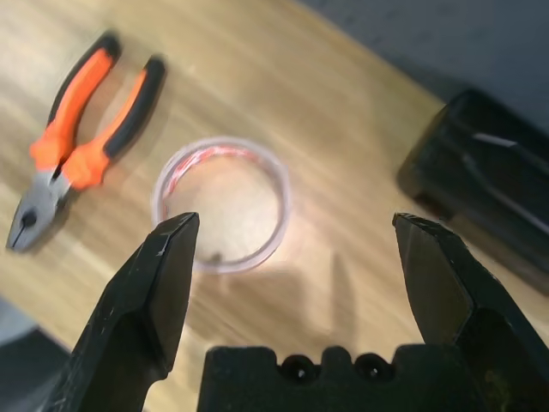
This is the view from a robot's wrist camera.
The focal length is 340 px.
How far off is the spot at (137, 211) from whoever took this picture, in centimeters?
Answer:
about 22.0 cm
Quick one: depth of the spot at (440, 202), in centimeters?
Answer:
about 21.1 cm
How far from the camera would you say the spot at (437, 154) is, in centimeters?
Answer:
about 20.6 cm
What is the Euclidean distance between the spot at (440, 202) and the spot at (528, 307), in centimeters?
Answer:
about 9.6 cm
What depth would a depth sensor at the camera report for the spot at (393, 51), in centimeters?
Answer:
about 23.7 cm
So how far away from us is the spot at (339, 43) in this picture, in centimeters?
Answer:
about 25.0 cm
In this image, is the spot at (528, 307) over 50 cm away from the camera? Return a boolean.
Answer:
false
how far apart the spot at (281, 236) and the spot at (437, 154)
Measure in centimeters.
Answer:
about 10.9 cm
